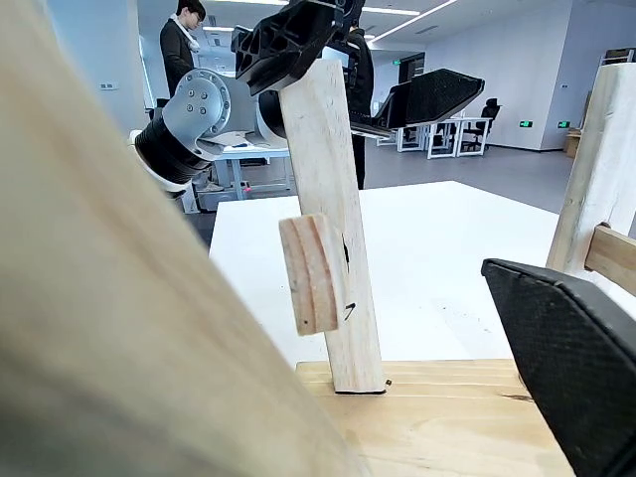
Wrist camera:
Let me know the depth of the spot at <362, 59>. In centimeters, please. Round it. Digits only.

21

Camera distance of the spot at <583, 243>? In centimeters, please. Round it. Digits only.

20

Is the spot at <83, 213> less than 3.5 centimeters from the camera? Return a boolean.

False

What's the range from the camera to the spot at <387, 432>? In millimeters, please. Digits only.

195

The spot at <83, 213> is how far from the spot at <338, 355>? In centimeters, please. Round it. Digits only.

18

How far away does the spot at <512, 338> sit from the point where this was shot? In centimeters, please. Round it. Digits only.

8

